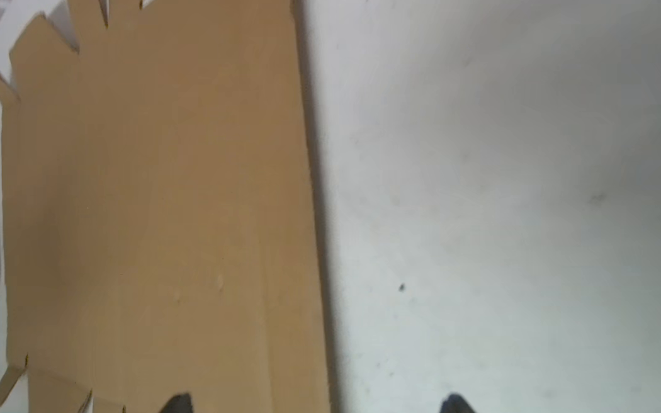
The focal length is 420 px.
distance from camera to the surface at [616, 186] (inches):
5.3
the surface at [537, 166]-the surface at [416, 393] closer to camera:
surface at [537, 166]
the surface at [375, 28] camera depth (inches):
7.3
